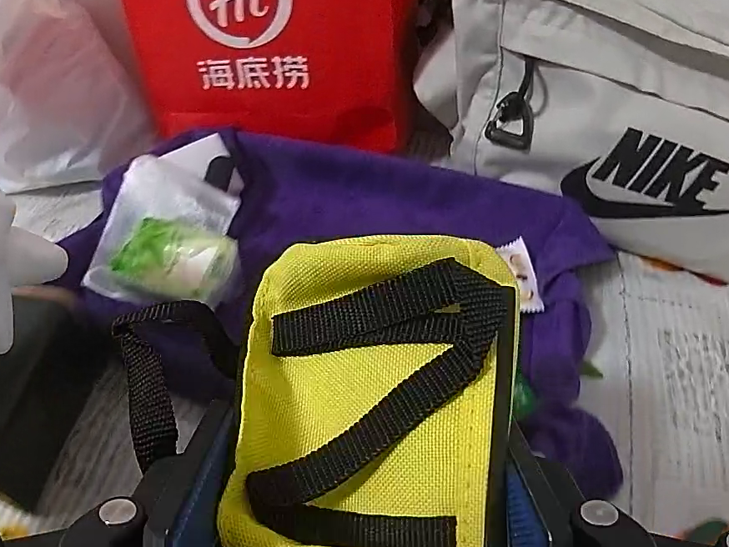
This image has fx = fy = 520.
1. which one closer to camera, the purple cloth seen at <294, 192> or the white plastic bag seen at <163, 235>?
The white plastic bag.
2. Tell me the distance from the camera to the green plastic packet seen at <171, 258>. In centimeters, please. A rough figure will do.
32 centimetres.
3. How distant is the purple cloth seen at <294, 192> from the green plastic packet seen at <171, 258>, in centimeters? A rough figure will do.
12 centimetres.
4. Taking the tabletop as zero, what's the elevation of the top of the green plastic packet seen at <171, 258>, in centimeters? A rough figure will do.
4 centimetres.
